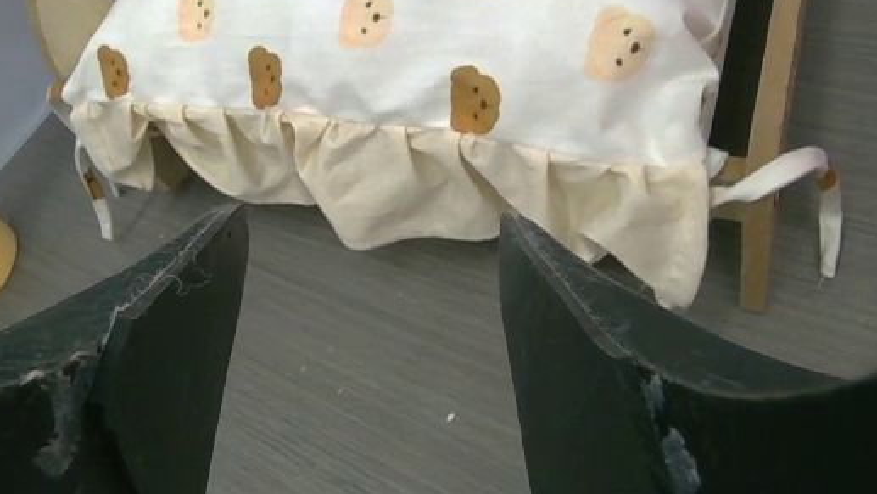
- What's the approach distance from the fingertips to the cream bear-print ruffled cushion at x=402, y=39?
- Approximately 221 mm.
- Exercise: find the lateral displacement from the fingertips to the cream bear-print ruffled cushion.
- 12 mm to the right.
